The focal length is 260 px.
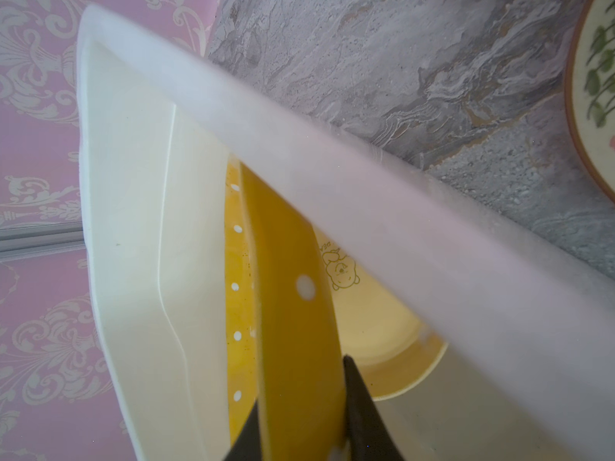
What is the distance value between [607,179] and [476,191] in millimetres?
66

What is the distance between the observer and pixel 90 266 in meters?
0.196

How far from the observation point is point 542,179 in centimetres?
15.4

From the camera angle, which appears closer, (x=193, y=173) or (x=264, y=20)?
(x=193, y=173)

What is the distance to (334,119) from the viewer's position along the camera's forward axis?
0.247 meters

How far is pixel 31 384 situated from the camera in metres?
0.401

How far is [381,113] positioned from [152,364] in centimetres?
27.9

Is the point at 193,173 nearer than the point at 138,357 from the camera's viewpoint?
Yes

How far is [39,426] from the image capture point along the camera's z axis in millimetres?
383

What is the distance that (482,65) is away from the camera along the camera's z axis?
165 mm

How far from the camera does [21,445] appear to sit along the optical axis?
1.200ft

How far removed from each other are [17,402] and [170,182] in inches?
17.69

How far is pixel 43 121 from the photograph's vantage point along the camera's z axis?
0.370 metres

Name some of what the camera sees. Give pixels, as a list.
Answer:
- pale plate [380, 319]

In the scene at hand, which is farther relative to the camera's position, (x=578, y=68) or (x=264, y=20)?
(x=264, y=20)

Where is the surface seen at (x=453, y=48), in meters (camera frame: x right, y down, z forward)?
(0.101, -0.118, 0.175)

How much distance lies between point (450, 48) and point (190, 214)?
22.6cm

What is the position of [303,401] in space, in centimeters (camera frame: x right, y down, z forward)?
(-0.1, 3.7, 6.1)
